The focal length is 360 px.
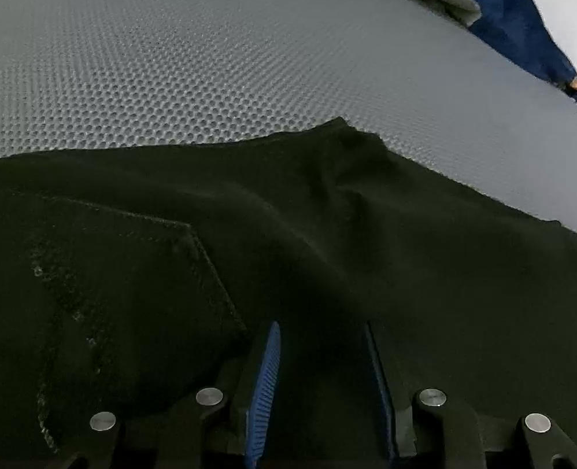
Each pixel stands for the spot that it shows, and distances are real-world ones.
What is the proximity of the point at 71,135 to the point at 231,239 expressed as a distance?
111 millimetres

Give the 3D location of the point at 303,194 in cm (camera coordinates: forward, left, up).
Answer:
(15.6, -0.7, 1.8)

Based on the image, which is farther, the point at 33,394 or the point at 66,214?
the point at 66,214

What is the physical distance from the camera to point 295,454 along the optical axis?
10.6 centimetres

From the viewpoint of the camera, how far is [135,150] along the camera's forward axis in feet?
0.473

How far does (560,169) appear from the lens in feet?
1.102

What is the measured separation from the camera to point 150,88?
183mm

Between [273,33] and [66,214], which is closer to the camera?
[66,214]

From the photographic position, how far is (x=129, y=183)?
5.13 inches

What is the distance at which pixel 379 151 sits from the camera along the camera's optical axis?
17.4 centimetres

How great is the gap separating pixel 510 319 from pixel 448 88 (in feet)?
0.780

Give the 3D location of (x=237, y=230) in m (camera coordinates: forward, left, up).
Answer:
(0.131, 0.019, 0.001)

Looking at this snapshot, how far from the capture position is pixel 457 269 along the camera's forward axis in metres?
0.162

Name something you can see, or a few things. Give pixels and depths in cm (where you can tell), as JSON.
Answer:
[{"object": "black pants", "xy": [131, 284], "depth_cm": 11.4}, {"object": "grey mesh mattress", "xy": [178, 58]}]

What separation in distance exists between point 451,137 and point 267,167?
0.184 meters

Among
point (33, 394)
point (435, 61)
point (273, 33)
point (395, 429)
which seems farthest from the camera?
point (435, 61)

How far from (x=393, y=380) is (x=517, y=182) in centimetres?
28.5

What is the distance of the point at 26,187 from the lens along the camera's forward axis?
0.375 ft
